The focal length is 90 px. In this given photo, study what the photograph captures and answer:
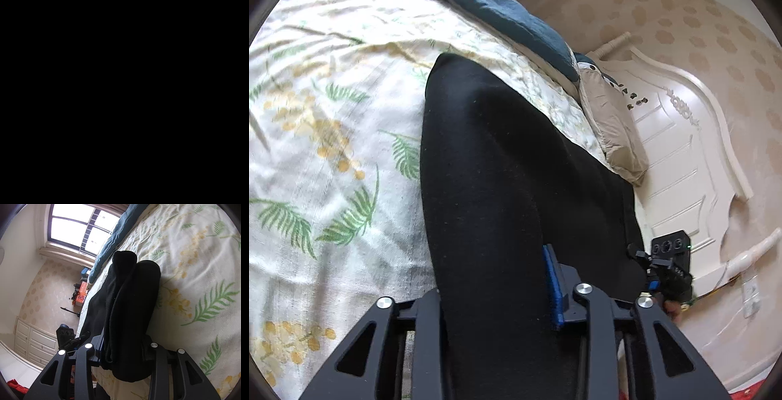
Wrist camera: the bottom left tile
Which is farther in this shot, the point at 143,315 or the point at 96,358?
the point at 143,315

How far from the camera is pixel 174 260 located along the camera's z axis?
11.8cm

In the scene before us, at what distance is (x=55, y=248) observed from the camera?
1.591 metres

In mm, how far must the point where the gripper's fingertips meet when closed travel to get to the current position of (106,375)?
152

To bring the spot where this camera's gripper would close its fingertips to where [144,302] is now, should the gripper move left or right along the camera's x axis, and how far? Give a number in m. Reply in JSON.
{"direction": "right", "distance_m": 0.024}

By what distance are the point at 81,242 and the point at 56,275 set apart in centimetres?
117.5

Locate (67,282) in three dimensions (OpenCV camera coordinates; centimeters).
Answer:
(-149.3, -59.2, 212.9)

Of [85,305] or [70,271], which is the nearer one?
[85,305]

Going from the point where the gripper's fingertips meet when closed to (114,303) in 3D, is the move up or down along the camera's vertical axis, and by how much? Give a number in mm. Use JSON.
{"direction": "up", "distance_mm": 37}

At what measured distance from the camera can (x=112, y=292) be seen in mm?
103

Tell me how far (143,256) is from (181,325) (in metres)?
0.206

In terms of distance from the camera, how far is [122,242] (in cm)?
58.1

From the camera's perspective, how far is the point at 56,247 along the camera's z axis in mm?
1559

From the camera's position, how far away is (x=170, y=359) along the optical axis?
6.4cm

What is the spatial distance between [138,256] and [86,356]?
0.274 metres

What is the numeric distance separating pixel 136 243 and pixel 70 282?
2.379 m

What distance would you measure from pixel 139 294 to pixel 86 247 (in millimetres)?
2288

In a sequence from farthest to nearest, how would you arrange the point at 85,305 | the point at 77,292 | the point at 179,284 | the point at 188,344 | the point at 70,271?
the point at 70,271, the point at 77,292, the point at 85,305, the point at 179,284, the point at 188,344

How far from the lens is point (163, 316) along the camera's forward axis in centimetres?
11.1

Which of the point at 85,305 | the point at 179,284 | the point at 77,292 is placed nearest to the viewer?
the point at 179,284

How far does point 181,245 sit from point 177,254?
0.072ft

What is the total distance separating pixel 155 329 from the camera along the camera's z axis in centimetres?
11.4

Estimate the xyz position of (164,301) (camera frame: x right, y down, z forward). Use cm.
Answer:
(5.8, -0.4, 11.6)

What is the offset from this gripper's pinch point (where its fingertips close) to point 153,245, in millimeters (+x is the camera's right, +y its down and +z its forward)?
(81, -191, 66)

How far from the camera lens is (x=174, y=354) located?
0.069 metres

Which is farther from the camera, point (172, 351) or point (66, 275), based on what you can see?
point (66, 275)

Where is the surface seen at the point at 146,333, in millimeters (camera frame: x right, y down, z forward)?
(35, 42, 126)
